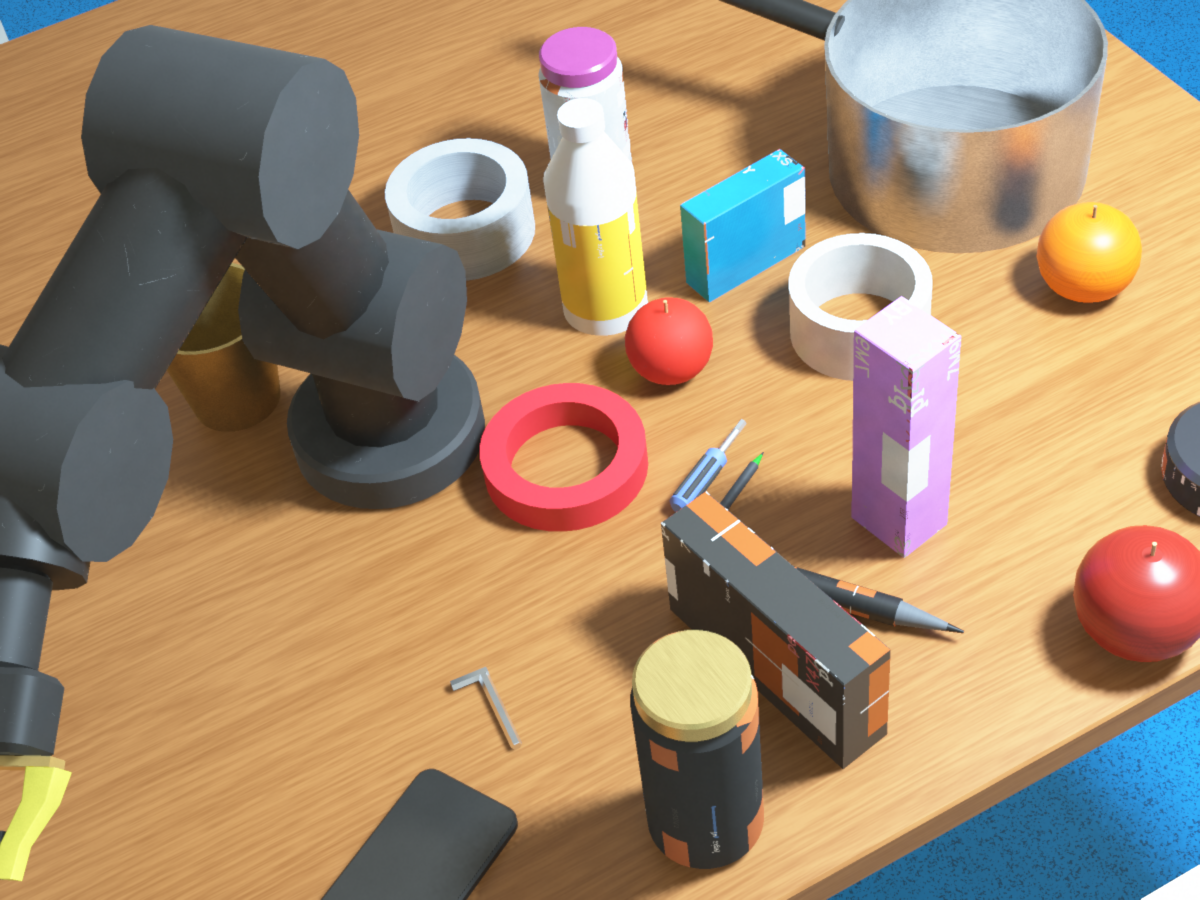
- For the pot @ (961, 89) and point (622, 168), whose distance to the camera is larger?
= pot @ (961, 89)
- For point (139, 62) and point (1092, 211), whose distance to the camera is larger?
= point (1092, 211)
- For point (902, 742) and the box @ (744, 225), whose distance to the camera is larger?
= box @ (744, 225)
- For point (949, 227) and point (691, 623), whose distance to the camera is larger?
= point (949, 227)
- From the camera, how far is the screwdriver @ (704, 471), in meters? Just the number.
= 1.21
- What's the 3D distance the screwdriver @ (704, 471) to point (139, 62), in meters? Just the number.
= 0.45
